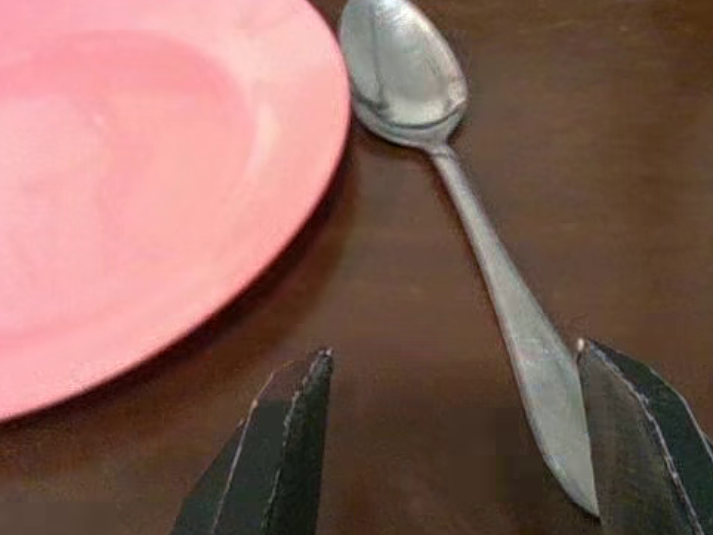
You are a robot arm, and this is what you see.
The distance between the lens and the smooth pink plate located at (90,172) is twenty centimetres.
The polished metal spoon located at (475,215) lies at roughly seventeen centimetres from the camera.
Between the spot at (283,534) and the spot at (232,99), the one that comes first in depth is the spot at (283,534).
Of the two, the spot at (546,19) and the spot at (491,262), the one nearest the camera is the spot at (491,262).
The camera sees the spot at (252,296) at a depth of seventeen centimetres.
